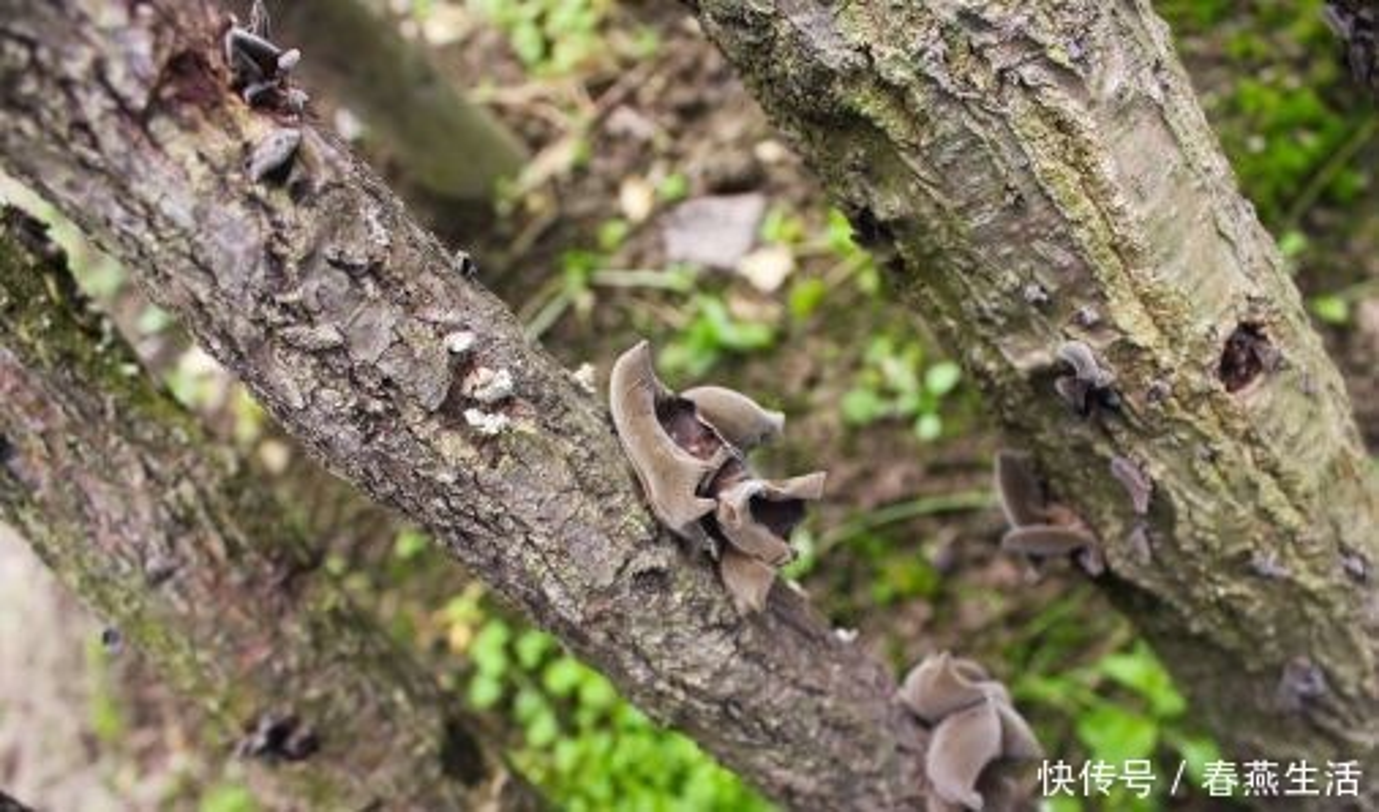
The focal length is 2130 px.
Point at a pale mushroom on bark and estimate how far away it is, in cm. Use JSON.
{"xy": [709, 472], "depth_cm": 63.6}
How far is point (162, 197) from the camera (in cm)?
52.7
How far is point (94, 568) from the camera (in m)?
0.727
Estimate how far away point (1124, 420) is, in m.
0.699
